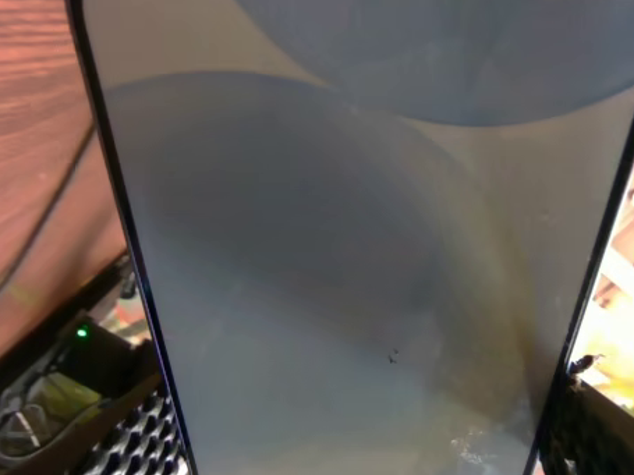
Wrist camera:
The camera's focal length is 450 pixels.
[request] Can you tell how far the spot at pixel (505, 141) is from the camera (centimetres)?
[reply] ~6.2 cm
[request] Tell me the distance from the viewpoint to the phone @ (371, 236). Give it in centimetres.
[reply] ~7.0 cm
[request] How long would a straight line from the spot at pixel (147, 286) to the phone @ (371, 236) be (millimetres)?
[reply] ~38 mm
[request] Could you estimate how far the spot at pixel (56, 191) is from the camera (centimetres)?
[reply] ~36.3 cm
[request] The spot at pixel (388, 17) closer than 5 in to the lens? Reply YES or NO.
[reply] YES
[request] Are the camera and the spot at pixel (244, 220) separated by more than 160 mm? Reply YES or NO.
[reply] NO
